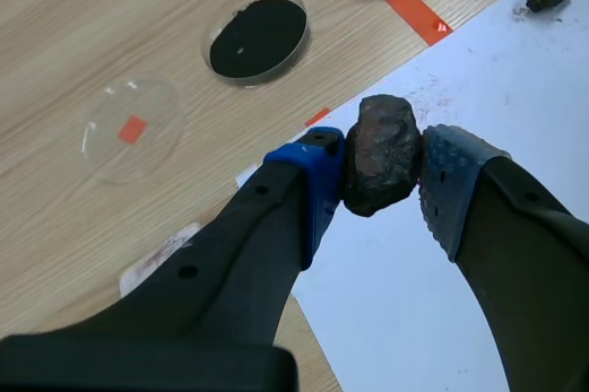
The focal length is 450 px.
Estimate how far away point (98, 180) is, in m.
0.332
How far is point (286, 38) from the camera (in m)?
0.338
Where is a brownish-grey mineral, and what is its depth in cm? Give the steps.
Location: (386, 139)
Edges: (381, 208), (386, 95)
Span in the image = √((386 − 381)² + (208 − 95)²) = 113 px
Physical span ≈ 3.3 cm
Depth = focal length × physical span / span in the image = 450 × 3.3 / 113 = 13.1 cm
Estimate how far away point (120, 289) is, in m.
0.274
